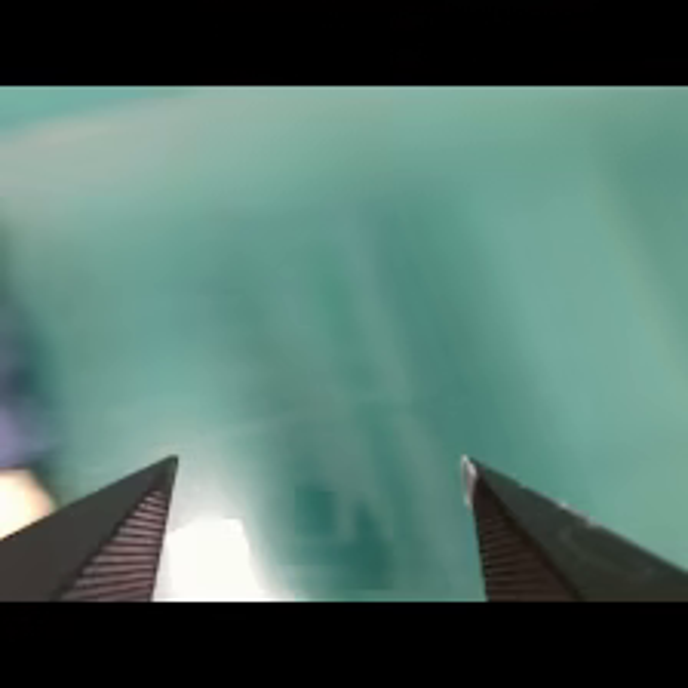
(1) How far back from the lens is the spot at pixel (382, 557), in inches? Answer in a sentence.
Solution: From the viewpoint of this photo, the spot at pixel (382, 557) is 13.9 in away.
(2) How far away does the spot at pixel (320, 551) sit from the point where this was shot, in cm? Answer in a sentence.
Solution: The spot at pixel (320, 551) lies at roughly 35.4 cm from the camera.
